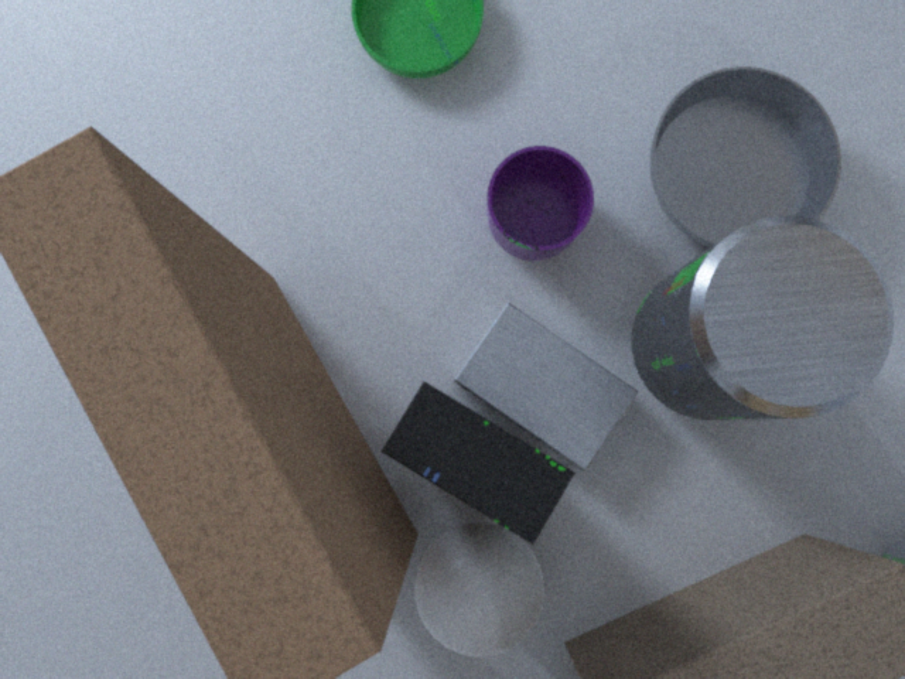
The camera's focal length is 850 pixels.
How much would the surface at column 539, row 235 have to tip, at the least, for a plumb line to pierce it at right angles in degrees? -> 0
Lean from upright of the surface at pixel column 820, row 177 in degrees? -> 14
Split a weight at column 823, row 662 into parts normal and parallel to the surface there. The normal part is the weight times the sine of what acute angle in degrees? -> 90
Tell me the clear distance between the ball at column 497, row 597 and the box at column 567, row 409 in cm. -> 4.1
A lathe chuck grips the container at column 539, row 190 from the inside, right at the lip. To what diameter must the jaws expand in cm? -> 4.5
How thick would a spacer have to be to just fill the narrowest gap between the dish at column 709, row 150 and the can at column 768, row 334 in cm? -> 0.4
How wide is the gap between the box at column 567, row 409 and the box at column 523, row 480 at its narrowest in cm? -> 0.7
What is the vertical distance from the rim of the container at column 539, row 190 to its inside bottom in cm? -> 2.8
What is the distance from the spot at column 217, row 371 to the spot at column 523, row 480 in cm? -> 11.7
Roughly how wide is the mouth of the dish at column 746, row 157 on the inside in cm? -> 8.5
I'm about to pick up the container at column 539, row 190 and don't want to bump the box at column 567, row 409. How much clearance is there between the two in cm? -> 2.4
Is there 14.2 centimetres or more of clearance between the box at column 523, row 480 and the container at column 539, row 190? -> no
